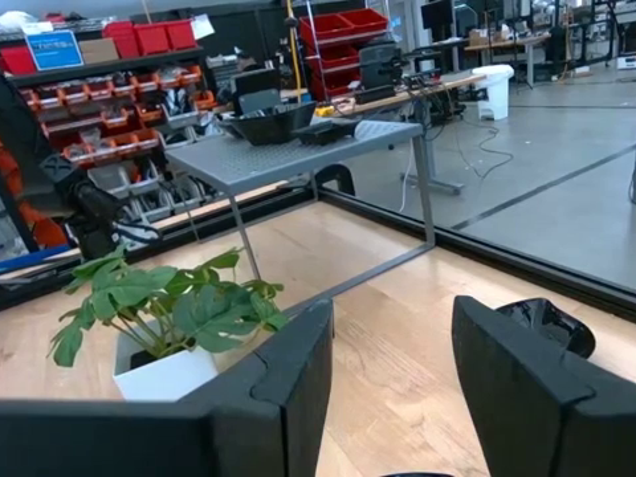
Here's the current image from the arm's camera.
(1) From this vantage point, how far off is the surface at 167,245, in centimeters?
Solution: 71.4 cm
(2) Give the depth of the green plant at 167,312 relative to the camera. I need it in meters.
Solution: 0.319 m
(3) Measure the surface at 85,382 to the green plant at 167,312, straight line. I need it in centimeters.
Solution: 17.9 cm
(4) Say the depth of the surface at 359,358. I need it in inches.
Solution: 14.6 in
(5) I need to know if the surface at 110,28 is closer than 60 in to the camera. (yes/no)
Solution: No
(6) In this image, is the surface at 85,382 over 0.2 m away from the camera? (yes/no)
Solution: Yes
